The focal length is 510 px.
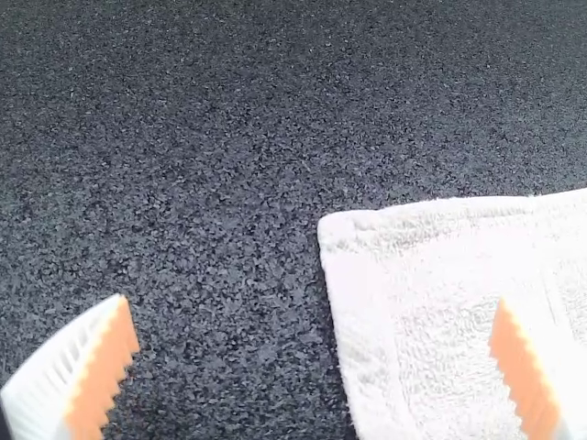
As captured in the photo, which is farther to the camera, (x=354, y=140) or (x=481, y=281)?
(x=354, y=140)

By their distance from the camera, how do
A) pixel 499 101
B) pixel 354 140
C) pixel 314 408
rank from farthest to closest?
pixel 499 101 → pixel 354 140 → pixel 314 408

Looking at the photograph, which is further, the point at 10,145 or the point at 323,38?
the point at 323,38

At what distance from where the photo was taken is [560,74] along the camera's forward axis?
0.246 meters

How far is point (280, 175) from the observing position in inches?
7.03

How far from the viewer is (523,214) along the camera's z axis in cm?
18.3

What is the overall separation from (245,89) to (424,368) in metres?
0.129

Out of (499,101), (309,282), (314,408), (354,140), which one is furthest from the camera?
(499,101)

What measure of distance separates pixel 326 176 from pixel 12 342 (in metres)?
0.127

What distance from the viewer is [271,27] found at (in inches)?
8.81

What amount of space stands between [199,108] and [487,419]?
156 mm

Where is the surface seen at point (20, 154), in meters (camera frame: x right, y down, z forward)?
(-0.121, -0.030, 0.168)

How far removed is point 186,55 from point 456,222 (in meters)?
0.135

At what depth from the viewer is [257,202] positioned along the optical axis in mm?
172

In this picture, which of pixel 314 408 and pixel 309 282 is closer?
pixel 314 408

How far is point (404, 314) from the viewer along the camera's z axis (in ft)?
0.513

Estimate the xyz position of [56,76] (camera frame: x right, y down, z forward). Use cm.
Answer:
(-12.1, -7.0, 19.2)

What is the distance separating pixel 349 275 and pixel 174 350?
6.0 centimetres

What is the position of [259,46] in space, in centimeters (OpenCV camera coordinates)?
(-2.8, -8.3, 21.5)

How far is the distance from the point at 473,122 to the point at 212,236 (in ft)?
0.404

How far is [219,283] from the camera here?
0.506 ft

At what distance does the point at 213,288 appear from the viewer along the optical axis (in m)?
0.153

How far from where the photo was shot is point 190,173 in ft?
0.571
